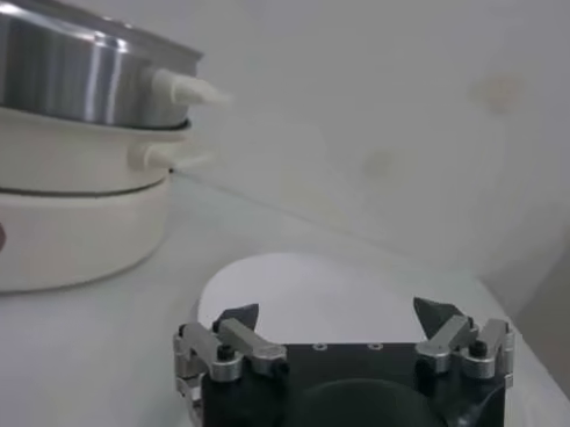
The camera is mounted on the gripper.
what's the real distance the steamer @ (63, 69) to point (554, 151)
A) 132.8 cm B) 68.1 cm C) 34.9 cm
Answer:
B)
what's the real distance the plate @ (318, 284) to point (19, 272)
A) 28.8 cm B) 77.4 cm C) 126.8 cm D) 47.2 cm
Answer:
A)
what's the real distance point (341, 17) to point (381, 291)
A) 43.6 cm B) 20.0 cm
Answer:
A)
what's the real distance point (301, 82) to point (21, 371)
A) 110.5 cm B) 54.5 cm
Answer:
B)
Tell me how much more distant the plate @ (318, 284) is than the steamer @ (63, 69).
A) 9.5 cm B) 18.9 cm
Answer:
B)
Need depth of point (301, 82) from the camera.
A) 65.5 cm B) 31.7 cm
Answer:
A)
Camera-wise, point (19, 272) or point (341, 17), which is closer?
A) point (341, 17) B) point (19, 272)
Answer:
B)
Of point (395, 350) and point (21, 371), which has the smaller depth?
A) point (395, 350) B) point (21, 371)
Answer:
A)
